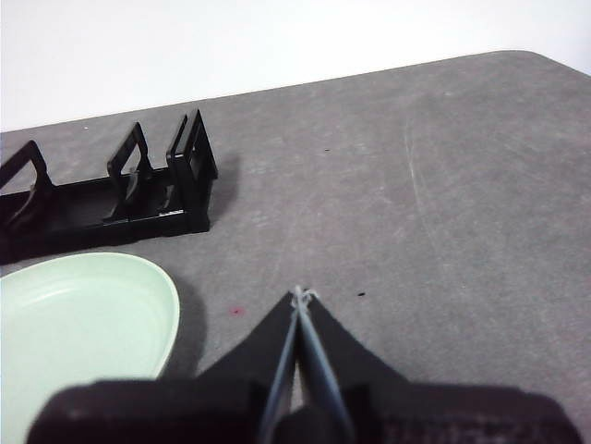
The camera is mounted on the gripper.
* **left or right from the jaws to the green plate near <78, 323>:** left
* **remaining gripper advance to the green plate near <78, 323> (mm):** 154
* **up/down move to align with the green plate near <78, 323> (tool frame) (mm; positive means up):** -108
